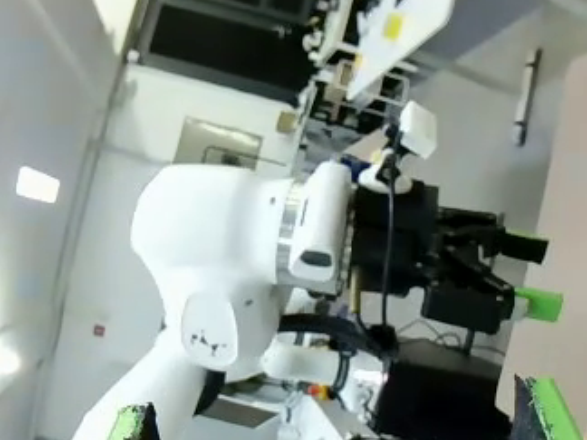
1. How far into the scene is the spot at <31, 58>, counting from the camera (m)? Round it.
2.18m
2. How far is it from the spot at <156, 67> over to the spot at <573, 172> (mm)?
2529mm
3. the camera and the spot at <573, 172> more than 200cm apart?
no
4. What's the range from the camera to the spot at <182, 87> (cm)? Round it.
314cm
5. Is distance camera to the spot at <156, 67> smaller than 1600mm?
no
